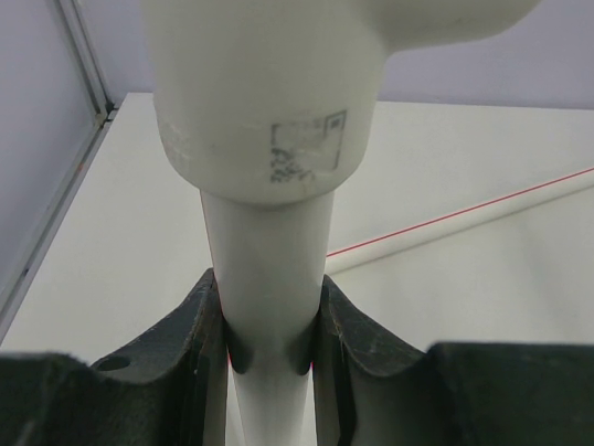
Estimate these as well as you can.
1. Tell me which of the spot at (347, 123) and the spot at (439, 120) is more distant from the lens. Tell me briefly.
the spot at (439, 120)
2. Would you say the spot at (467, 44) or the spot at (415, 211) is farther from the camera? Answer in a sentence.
The more distant is the spot at (467, 44).
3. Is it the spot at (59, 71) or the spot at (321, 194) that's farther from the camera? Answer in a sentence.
I'd go with the spot at (59, 71).
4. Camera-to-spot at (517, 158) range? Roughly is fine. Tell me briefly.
Approximately 595mm.
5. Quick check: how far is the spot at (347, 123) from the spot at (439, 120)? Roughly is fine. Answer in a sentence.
I get 630mm.
